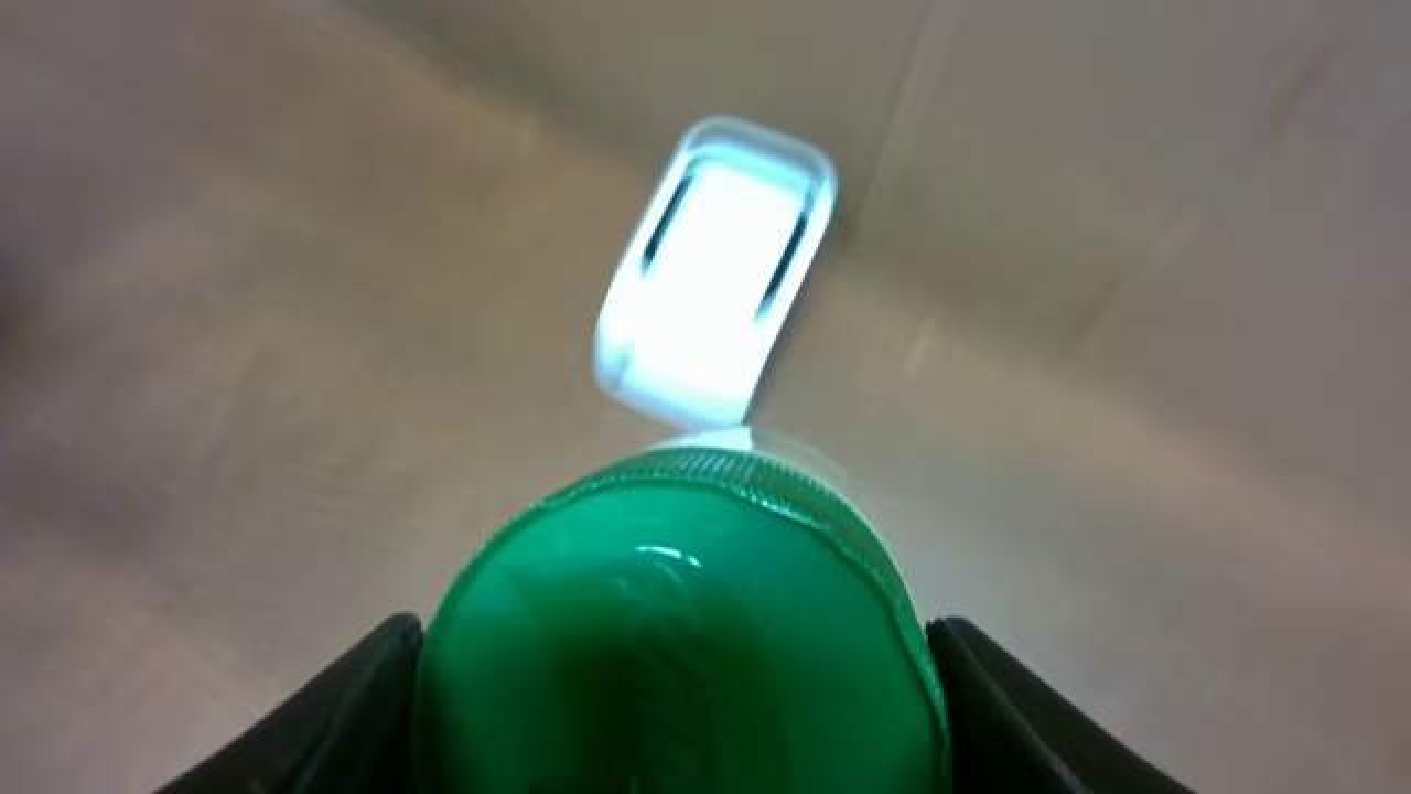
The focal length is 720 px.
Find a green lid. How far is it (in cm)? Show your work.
Location: (677, 640)
Endpoints: (433, 620), (916, 620)
Size in the image = 916 − 433 = 483 px
Actual size ≈ 5.5 cm
Depth = focal length × actual size / size in the image = 720 × 5.5 / 483 = 8.2 cm
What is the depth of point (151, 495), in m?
0.38
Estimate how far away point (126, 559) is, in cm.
35.9
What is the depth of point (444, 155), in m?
0.50
